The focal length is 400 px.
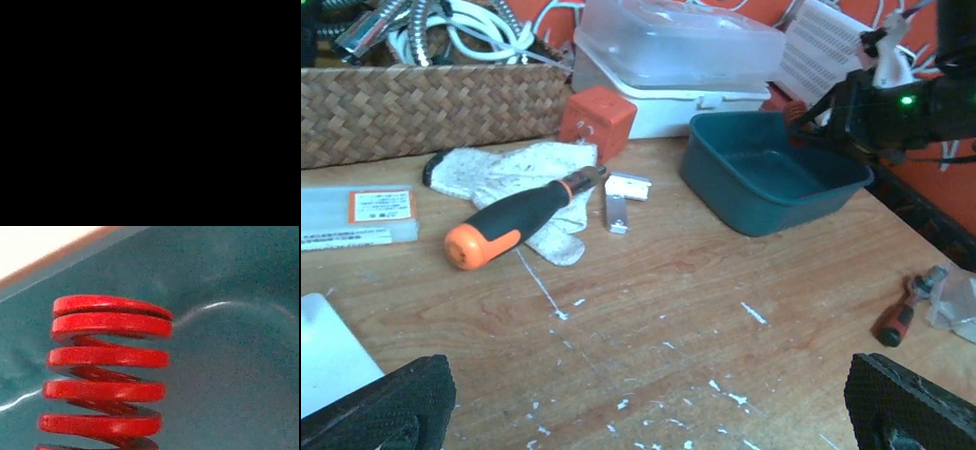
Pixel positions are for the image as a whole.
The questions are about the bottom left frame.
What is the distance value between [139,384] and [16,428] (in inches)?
4.81

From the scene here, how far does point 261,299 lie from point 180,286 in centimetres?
3.9

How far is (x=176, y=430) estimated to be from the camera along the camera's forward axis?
0.18 metres

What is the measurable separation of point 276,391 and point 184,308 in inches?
2.16

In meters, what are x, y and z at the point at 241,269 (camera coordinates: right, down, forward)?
(0.039, -0.029, 0.179)

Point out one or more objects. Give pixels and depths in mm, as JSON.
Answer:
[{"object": "large red spring", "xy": [106, 408], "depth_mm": 87}, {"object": "teal bin", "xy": [295, 367], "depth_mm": 181}]

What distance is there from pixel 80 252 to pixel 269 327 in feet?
0.31

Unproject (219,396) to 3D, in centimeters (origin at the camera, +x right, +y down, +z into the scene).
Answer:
(3.0, 2.6, 18.0)

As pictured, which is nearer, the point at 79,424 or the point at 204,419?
the point at 79,424

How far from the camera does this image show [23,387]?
0.604 feet

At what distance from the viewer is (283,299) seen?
185 millimetres

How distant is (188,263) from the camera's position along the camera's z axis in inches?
6.63

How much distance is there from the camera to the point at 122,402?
3.17 inches

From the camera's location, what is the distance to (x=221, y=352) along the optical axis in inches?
7.36

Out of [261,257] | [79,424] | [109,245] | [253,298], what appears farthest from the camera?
[253,298]

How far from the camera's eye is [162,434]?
0.576 ft

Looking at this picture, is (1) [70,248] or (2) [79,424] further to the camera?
(1) [70,248]

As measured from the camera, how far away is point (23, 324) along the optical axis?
15.2cm
